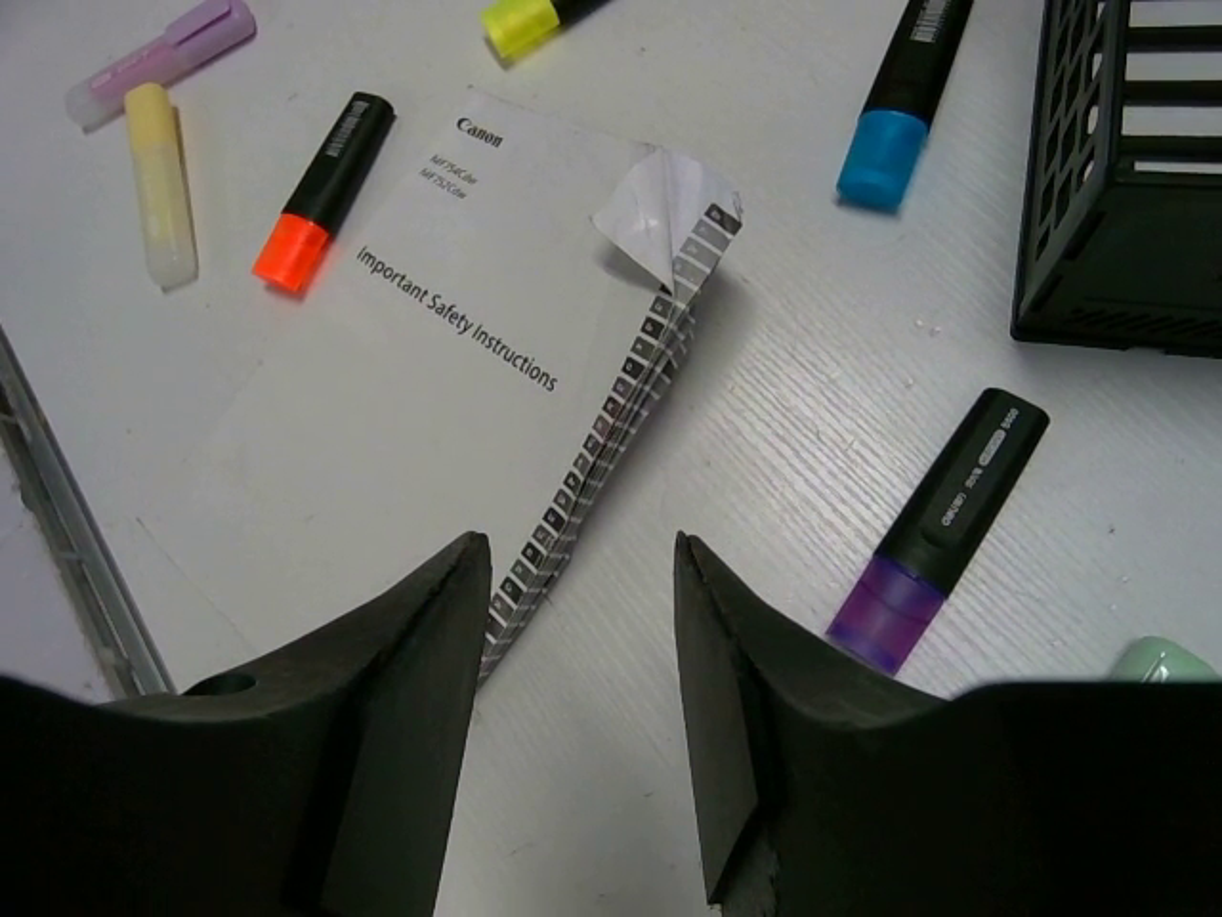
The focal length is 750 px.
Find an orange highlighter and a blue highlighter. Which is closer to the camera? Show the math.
Orange highlighter: at (312, 218), depth: about 35.0 cm
Blue highlighter: at (902, 106), depth: about 28.9 cm
Depths: 28.9 < 35.0
Answer: blue highlighter
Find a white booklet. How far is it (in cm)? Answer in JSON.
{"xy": [485, 342], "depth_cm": 31.3}
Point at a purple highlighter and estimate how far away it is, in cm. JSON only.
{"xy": [940, 530], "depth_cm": 25.0}
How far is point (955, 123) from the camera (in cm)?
29.9
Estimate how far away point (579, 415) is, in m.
0.278
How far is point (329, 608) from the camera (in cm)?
30.9
